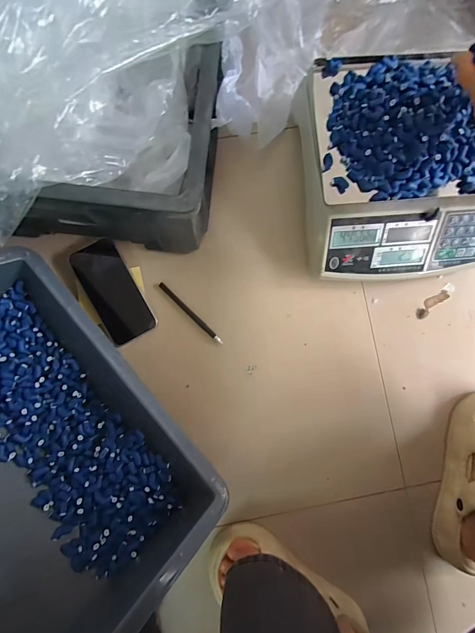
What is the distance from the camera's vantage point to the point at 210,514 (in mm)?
359

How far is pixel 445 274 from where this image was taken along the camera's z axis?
1.656 ft

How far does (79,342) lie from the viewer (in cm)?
41.1

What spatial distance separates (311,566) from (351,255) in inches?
18.30

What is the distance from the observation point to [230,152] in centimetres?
52.8

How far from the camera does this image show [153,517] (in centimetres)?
39.6

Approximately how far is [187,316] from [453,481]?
46.7 centimetres

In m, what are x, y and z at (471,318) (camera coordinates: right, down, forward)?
(0.379, 0.004, 0.509)

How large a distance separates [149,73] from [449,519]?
2.452ft

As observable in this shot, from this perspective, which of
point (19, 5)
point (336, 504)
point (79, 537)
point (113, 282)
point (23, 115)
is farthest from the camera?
point (113, 282)

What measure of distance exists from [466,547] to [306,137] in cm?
62.7

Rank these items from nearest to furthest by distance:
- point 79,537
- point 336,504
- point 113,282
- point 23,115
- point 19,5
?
1. point 19,5
2. point 23,115
3. point 79,537
4. point 336,504
5. point 113,282

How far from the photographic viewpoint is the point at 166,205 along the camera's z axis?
1.087ft

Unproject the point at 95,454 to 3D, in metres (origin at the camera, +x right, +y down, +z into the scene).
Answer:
(-0.185, 0.181, 0.401)

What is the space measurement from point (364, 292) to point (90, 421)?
1.487ft

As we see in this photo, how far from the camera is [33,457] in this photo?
39.3 centimetres

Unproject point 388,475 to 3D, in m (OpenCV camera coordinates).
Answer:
(0.233, 0.247, 0.478)

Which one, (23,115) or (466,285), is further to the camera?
(466,285)

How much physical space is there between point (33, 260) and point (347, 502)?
1.873 feet

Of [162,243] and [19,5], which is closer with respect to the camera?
[19,5]

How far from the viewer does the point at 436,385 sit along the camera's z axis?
49.3cm

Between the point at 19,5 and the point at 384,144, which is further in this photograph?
the point at 384,144

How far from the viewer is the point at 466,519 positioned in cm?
41.8
